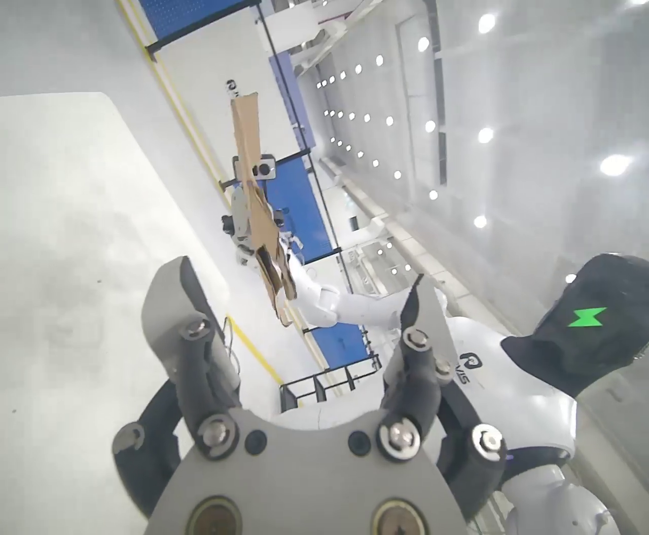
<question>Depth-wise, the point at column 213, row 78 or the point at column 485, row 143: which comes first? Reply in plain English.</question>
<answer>That would be the point at column 213, row 78.</answer>
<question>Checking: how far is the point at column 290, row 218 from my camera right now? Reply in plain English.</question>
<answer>About 3.22 m.</answer>
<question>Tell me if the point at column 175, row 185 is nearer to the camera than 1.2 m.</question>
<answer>No.</answer>
